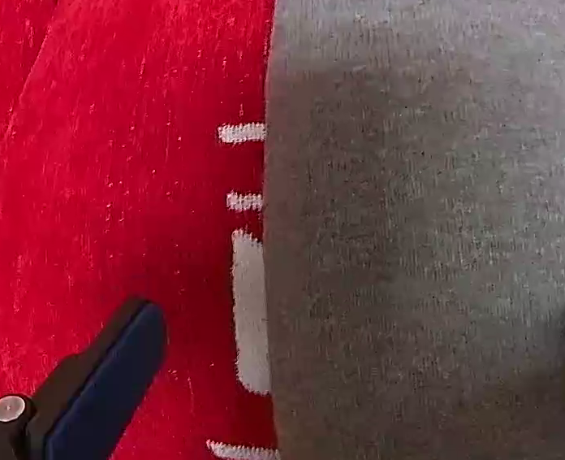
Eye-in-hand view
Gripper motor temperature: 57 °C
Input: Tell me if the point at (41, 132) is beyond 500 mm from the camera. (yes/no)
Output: no
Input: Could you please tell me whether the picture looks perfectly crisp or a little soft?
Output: The picture looks a little soft and grainy, though the fabric texture can still be made out.
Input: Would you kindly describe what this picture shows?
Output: A grey knitted fabric lies beside a red knitted fabric with white markings, and a dark gripper finger reaches in from the lower left.
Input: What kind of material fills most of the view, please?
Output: Knitted fabric
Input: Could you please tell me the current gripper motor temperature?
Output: 57 °C
